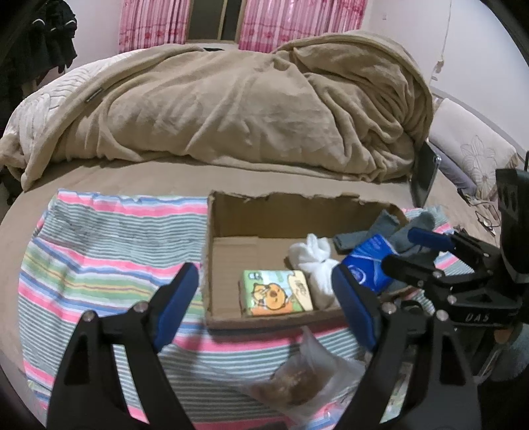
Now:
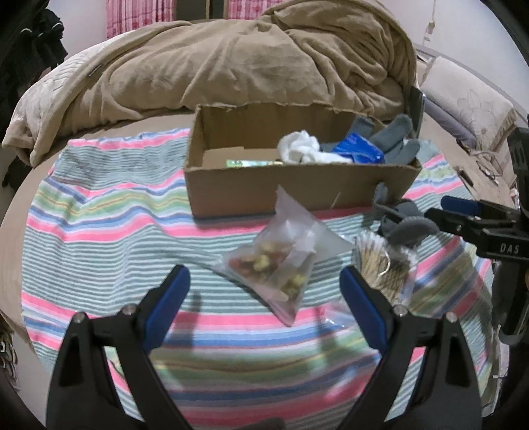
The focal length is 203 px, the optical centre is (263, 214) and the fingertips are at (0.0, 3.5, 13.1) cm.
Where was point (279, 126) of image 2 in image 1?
[299, 215]
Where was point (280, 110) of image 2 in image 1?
[304, 202]
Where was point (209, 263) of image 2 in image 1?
[226, 381]
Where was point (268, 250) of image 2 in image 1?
[288, 384]
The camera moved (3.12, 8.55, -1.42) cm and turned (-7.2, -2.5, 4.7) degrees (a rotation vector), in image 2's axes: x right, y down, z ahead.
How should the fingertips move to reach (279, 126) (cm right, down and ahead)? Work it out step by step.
Match in image 1: (299, 215)
Lens distortion: too large to triangulate
Estimated depth ≈ 24.8 cm
Right of the camera ≈ 2.1 cm
Down from the camera ≈ -11.4 cm
Offset = (right, down, depth) − fingertips = (2.1, -11.4, 24.8) − (0.0, 3.5, 13.1) = (2.1, -14.9, 11.7) cm
Between the fingers? no
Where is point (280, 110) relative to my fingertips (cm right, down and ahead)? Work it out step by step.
Match in image 1: (304, 202)
Lens distortion: too large to triangulate
Estimated depth ≈ 23.2 cm
Right of the camera ≈ 2.2 cm
Down from the camera ≈ -13.0 cm
Offset = (right, down, depth) − fingertips = (2.2, -13.0, 23.2) − (0.0, 3.5, 13.1) = (2.2, -16.5, 10.1) cm
Between the fingers? no
